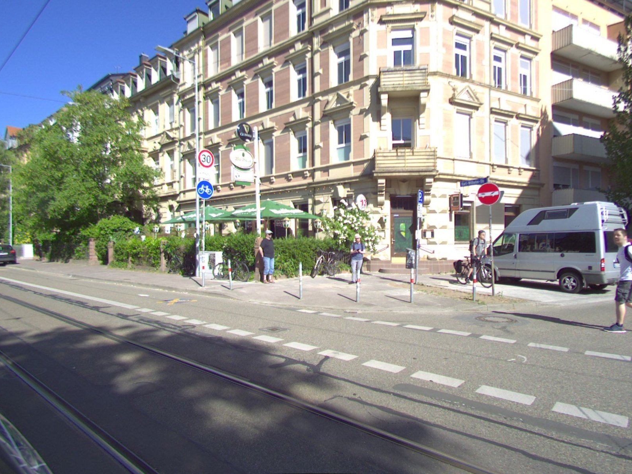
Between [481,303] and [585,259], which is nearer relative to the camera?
[481,303]

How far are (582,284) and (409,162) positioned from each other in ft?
25.2

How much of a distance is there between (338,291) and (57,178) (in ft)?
69.7

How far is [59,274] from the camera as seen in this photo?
2204 centimetres

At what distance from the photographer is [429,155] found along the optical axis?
1644 cm

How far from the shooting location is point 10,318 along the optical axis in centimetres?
830

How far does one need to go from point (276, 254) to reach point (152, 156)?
22.1m

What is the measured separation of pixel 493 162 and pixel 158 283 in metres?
16.2

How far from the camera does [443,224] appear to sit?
690 inches

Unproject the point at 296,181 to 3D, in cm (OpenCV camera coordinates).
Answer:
(-107, -288, 2115)

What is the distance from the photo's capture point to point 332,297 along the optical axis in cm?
1098

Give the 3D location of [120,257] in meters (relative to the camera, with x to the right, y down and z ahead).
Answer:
(-10.86, 1.10, 21.95)

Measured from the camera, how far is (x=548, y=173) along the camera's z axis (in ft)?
69.6

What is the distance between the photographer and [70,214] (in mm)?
26742

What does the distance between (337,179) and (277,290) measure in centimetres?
828

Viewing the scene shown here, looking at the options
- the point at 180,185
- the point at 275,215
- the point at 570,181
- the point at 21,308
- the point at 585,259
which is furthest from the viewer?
the point at 180,185

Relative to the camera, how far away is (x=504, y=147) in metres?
19.9

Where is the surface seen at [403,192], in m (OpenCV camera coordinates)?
(3.89, -1.94, 17.48)

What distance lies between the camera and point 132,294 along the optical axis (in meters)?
12.6

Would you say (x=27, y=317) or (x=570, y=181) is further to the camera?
(x=570, y=181)

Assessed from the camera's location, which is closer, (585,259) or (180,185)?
(585,259)

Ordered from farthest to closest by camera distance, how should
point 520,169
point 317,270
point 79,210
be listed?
1. point 79,210
2. point 520,169
3. point 317,270

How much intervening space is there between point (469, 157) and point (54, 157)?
26.0 meters
